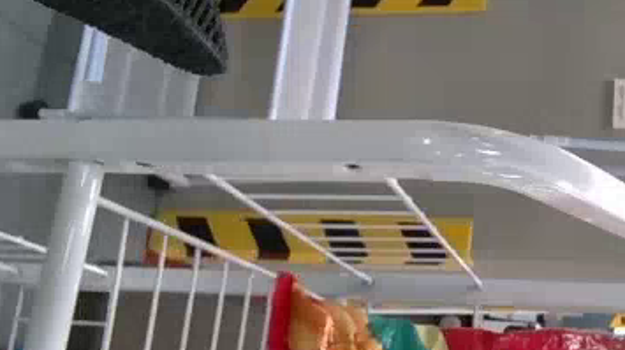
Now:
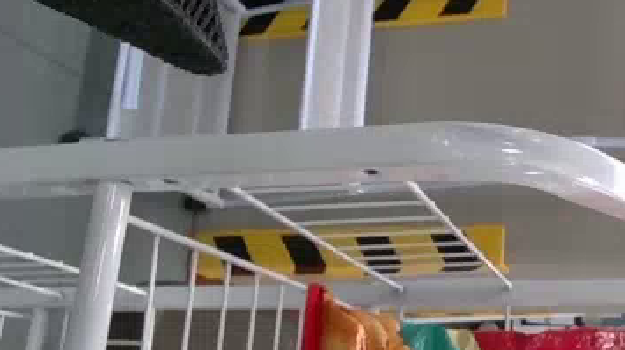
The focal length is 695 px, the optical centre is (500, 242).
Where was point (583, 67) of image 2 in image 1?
[559, 67]
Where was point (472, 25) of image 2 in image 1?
[451, 18]
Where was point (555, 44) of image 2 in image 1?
[532, 42]
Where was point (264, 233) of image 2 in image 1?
[229, 215]
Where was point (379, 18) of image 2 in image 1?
[357, 5]
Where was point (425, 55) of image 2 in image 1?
[401, 45]
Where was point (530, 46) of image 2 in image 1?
[508, 43]
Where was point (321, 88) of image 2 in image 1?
[294, 72]
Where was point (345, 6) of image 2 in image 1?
out of view
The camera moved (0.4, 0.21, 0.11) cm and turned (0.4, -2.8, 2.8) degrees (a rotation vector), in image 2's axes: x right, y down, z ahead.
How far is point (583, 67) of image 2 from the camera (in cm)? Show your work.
Match in image 1: (559, 67)
Lens distortion: small
With the camera's turn undone = (559, 67) rotated by (-0.4, 2.8, -2.8) degrees = (585, 68)
Parallax in x = 585 - 583 = 2 px, too small to triangulate
Depth: about 160.9 cm
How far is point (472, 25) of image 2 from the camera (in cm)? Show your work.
Match in image 1: (451, 18)
Lens distortion: small
With the camera's turn undone = (451, 18) rotated by (-0.4, 2.8, -2.8) degrees = (474, 26)
Parallax in x = 474 - 472 = 2 px, too small to triangulate
Depth: about 170.4 cm
